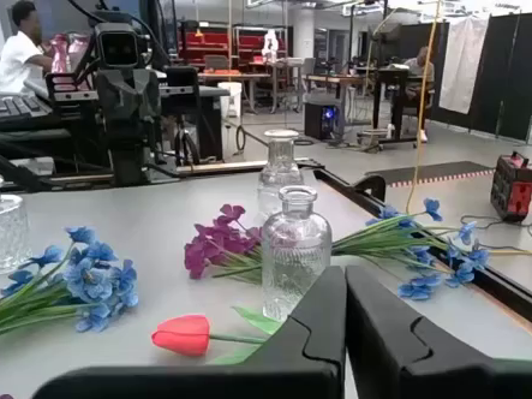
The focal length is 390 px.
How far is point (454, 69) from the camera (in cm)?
598.7
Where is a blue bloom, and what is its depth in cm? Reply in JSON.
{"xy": [22, 277], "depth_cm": 36.2}
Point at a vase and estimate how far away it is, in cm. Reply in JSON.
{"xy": [294, 230], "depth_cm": 32.7}
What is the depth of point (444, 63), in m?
6.078
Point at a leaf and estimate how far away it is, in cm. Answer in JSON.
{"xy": [255, 317], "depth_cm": 35.1}
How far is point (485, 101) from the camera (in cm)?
587.1
